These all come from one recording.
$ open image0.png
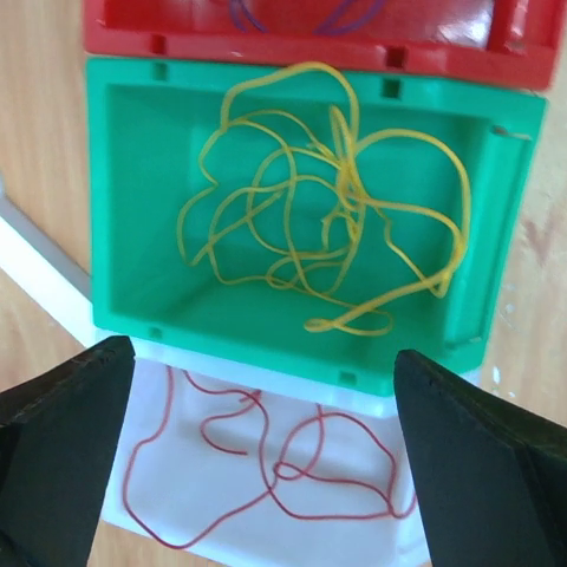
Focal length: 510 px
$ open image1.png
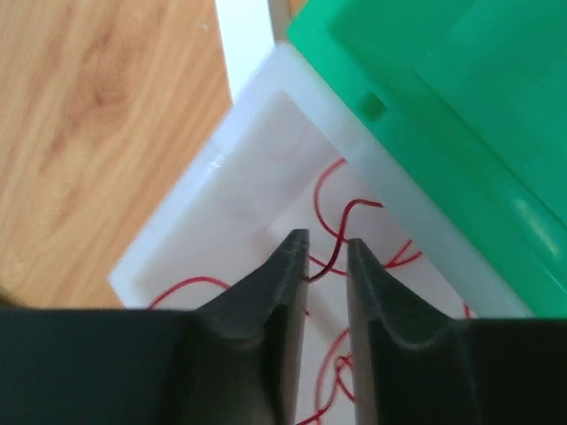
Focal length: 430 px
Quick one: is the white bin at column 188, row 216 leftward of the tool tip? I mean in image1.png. Yes.
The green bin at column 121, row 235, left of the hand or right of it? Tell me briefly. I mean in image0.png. left
